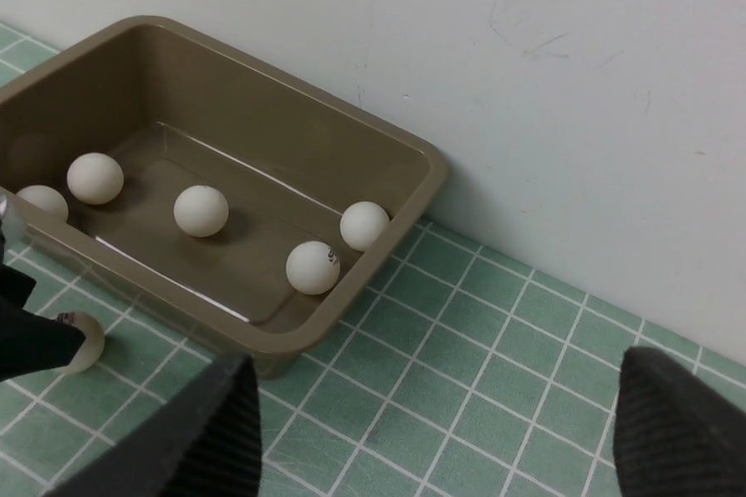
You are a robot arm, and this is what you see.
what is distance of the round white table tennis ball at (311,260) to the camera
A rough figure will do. Around 0.55 m.
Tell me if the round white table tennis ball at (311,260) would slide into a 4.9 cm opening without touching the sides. Yes.
